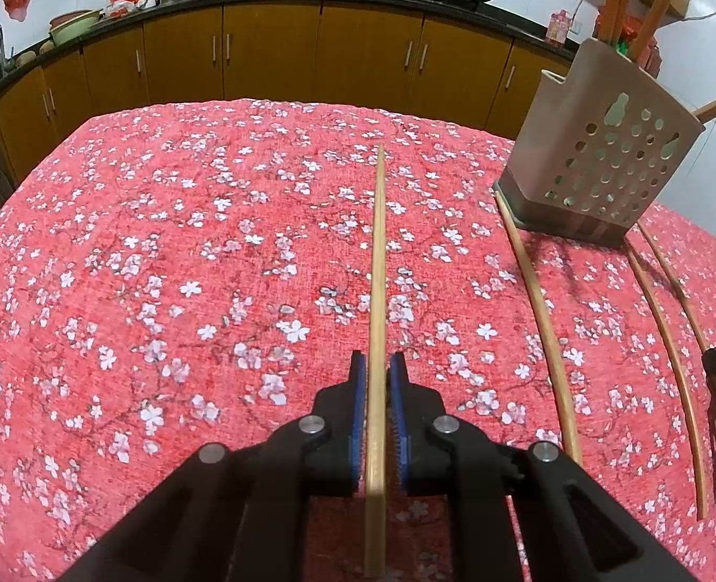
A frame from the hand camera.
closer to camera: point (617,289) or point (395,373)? point (395,373)
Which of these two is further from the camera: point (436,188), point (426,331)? point (436,188)
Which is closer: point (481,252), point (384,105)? point (481,252)
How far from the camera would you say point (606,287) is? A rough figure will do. about 184 millimeters
